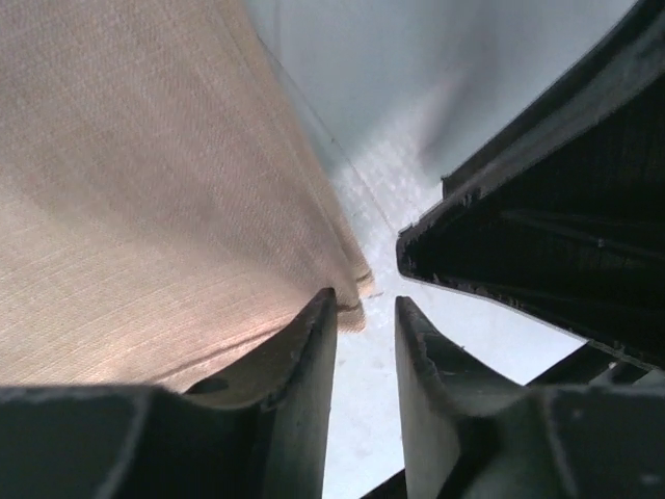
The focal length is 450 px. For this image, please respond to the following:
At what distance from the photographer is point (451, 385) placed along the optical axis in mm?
73

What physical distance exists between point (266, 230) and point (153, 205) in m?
0.037

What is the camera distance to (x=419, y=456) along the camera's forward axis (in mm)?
77

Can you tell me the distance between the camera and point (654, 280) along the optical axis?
0.091 metres

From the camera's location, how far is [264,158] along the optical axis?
14.6 centimetres

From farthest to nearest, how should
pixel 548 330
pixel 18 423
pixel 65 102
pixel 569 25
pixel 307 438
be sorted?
pixel 548 330, pixel 569 25, pixel 65 102, pixel 307 438, pixel 18 423

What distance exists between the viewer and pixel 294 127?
14.3 cm

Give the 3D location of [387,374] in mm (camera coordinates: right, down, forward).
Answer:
(26, 59, 208)

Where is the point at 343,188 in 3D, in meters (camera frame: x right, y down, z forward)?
(0.004, -0.021, 0.157)

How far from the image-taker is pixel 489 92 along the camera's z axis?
0.502ft

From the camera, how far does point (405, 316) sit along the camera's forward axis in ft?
0.382

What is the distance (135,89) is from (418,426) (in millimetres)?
115

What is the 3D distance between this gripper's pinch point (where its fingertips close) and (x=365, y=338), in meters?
0.049

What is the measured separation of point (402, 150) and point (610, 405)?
0.133m

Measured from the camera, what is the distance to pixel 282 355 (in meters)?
0.092

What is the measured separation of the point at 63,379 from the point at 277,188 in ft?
0.342

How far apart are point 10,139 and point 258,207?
0.227 ft

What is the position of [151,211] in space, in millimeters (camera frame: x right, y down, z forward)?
(-57, -12, 145)

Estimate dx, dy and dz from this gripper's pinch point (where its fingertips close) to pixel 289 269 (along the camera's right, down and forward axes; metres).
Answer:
(-0.026, -0.011, 0.019)

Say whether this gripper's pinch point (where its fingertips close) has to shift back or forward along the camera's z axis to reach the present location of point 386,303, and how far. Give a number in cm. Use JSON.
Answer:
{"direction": "forward", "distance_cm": 3.8}

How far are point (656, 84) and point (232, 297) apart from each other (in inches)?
5.54

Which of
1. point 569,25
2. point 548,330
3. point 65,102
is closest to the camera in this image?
point 65,102

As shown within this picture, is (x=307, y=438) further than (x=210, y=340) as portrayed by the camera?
No

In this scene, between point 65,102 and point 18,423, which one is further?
point 65,102

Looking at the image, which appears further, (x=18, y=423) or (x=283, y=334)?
(x=283, y=334)

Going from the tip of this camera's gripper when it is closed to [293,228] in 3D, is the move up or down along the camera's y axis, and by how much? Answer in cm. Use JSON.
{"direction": "up", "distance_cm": 2.6}

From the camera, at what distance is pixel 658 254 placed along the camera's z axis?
87 millimetres
